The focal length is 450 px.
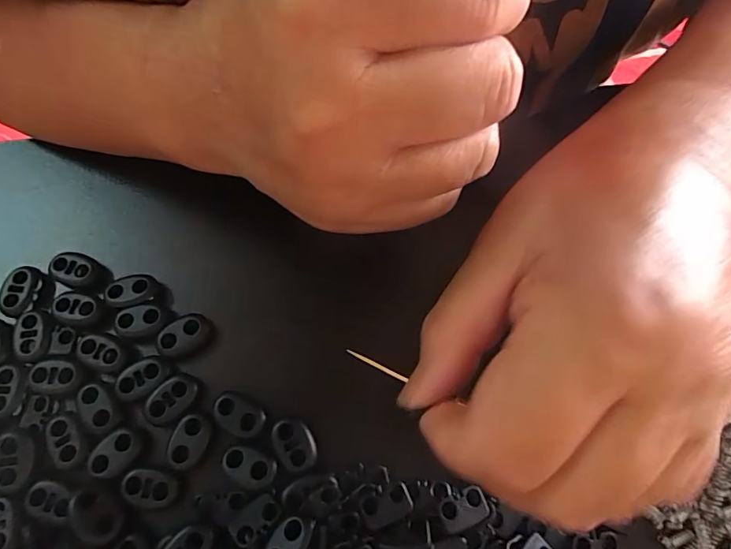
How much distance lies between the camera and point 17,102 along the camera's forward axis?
7.72 inches

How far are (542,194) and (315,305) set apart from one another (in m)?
0.187

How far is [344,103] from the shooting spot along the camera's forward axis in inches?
3.99

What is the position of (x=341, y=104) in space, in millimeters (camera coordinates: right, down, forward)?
(-5, -38, 101)

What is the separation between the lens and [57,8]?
0.163 m

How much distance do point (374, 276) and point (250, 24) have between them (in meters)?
0.193

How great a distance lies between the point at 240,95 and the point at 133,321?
0.110 m

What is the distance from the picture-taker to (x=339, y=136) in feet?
0.346

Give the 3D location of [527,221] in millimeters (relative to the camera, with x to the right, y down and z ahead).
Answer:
(44, -15, 124)

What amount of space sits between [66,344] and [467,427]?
16.2cm

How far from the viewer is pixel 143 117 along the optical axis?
0.522 ft

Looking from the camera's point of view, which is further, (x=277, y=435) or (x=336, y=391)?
(x=336, y=391)

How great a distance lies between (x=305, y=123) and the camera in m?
0.103

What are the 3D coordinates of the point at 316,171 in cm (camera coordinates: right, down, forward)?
(-1.2, -2.6, 11.3)

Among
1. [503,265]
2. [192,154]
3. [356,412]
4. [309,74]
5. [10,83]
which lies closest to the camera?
[309,74]

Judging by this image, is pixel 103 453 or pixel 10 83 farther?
pixel 10 83

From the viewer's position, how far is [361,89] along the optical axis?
0.100 meters

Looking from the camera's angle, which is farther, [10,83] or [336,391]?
[336,391]

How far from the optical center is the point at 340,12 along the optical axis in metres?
0.093

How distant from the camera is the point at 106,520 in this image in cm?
15.0

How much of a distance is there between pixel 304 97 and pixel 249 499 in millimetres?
137

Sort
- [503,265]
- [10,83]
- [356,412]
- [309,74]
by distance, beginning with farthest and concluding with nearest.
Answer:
[356,412]
[10,83]
[503,265]
[309,74]

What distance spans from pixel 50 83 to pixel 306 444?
0.579ft
